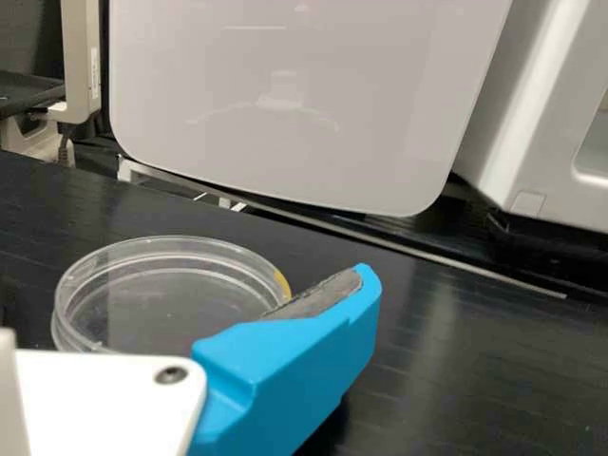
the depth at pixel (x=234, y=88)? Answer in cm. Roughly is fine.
32 centimetres.
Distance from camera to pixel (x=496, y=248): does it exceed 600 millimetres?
No.
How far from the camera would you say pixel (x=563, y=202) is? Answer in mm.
293 millimetres.
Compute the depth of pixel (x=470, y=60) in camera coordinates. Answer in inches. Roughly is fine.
11 inches.
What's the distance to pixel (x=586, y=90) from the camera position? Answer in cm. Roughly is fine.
27 centimetres.
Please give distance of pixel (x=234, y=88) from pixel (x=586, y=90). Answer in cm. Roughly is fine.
23 centimetres.
